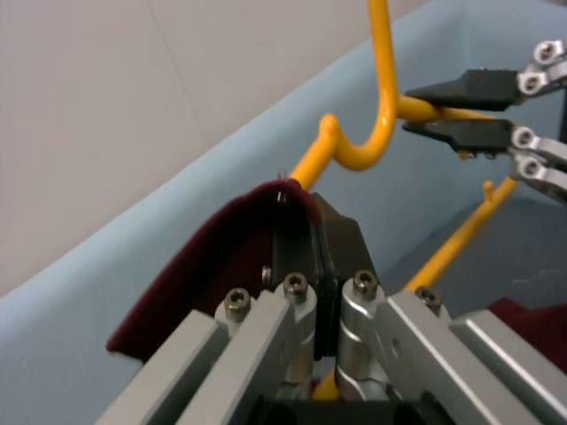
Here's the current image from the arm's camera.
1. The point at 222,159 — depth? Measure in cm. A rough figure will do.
57 centimetres
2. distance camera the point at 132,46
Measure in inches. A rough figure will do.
22 inches
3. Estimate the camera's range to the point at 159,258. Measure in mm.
547 millimetres
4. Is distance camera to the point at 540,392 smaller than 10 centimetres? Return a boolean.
True
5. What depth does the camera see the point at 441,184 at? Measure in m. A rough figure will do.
0.69 metres
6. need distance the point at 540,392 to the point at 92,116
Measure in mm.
695 millimetres
